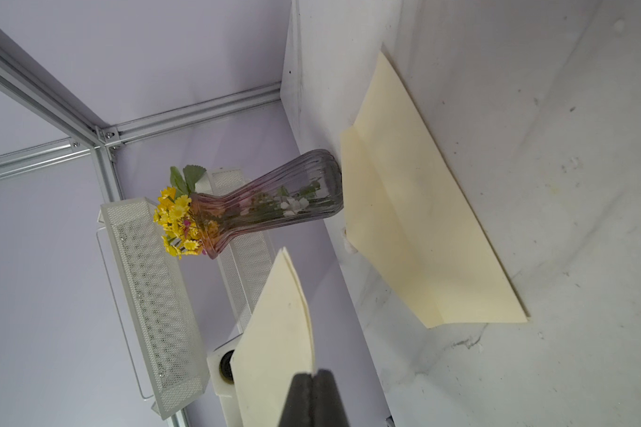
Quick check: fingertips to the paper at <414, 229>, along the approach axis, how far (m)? approx. 0.211m
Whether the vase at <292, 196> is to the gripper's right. no
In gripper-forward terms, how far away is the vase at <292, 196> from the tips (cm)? approx. 36.3cm
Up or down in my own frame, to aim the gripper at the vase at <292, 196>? down
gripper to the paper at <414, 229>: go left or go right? right
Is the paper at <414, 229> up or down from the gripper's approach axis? down
